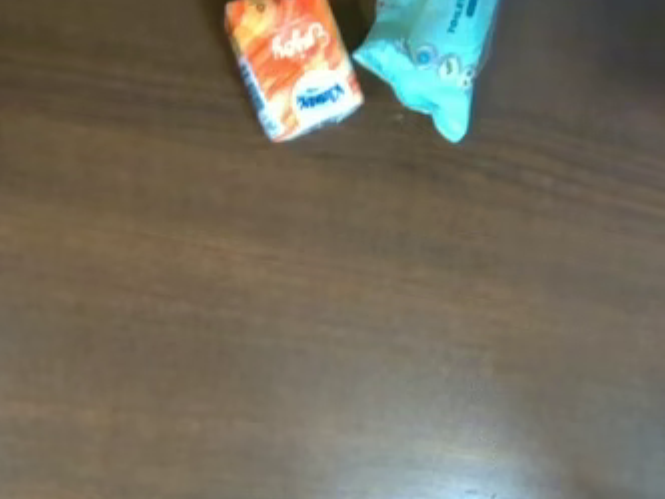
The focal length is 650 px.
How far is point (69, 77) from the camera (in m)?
0.354
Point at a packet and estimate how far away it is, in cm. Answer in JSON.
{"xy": [425, 51], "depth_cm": 33.8}
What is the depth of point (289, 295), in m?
0.388
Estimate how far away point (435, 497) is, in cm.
41.9
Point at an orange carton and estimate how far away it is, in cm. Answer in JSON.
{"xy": [283, 31], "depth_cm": 34.1}
